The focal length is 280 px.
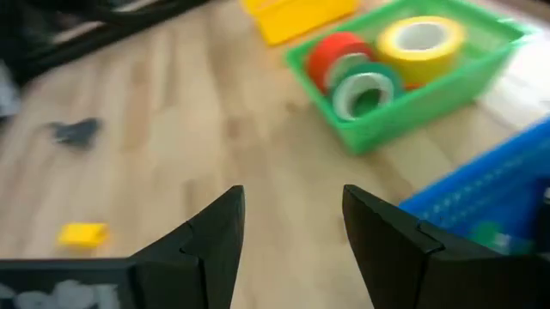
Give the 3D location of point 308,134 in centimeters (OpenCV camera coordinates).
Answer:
(3.3, -1.8, 26.8)

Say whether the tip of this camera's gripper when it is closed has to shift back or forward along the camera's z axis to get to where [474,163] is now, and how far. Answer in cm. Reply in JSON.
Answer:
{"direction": "forward", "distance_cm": 3.8}

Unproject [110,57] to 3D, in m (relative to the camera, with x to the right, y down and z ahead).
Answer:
(-0.302, -0.178, 0.517)

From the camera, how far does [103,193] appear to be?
299 millimetres

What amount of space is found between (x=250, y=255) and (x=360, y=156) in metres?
0.120

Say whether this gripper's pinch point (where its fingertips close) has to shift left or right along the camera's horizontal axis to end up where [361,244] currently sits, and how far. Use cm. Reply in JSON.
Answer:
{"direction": "right", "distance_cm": 2.1}

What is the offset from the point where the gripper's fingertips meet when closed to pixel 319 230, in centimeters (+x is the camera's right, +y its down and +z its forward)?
(2.4, 3.9, 10.0)

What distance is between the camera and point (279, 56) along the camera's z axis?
1.183ft

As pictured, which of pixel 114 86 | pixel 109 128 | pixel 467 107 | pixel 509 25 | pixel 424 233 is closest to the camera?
pixel 424 233

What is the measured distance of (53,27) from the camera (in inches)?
24.23

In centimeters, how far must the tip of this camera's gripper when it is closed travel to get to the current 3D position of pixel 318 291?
10.7

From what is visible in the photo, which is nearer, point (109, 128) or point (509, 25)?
point (509, 25)

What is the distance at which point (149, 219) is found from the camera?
0.261 m

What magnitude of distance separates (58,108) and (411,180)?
0.521 metres

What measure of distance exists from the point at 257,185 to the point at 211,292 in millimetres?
183

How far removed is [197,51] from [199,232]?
0.414m

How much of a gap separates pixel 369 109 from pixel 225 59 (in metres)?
0.226

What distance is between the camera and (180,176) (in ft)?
0.929

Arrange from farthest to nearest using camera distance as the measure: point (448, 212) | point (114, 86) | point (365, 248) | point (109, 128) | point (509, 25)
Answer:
point (114, 86) > point (109, 128) > point (509, 25) > point (448, 212) > point (365, 248)

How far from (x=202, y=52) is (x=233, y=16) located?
0.098 meters

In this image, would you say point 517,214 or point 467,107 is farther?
point 467,107

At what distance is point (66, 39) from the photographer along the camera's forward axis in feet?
1.956

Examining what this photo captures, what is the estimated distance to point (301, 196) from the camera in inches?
9.07

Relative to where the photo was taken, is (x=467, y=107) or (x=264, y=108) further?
(x=264, y=108)

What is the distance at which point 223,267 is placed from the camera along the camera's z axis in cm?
7.5

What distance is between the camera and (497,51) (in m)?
0.192

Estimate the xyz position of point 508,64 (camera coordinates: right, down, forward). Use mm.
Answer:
(211, -79, 248)
